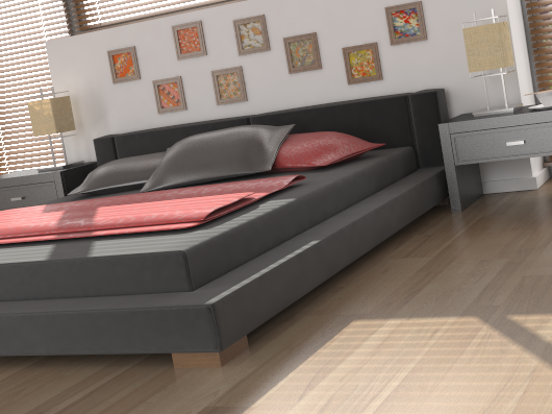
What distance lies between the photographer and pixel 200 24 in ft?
17.2

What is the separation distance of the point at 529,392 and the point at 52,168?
402 cm

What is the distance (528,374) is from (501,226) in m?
1.72

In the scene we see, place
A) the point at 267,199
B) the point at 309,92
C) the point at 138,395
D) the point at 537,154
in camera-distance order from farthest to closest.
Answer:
1. the point at 309,92
2. the point at 537,154
3. the point at 267,199
4. the point at 138,395

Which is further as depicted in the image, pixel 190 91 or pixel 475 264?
pixel 190 91

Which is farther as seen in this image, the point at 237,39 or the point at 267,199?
the point at 237,39

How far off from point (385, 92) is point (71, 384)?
103 inches

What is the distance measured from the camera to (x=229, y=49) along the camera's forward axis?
5.19m

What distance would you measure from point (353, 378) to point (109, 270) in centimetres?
93

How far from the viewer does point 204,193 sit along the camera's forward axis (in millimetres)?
3851

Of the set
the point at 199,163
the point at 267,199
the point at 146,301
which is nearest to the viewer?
the point at 146,301

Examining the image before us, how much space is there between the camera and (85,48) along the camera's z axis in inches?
222

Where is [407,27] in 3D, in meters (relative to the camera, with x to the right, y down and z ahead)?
(0.68, -0.92, 4.68)

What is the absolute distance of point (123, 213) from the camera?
3.49 metres

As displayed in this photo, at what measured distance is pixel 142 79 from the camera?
5505 mm

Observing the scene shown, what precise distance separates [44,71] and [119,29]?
992 mm

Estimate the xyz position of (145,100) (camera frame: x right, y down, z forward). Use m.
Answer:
(-0.78, -0.63, 5.52)

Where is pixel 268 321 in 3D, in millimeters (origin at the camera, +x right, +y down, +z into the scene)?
(-23, 367, 3023)

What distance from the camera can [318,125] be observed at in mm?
4828

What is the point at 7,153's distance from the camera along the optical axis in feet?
21.2

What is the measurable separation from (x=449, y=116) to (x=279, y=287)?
2099 mm

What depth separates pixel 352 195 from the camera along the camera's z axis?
12.7 feet

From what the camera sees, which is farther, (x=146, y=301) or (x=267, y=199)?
(x=267, y=199)
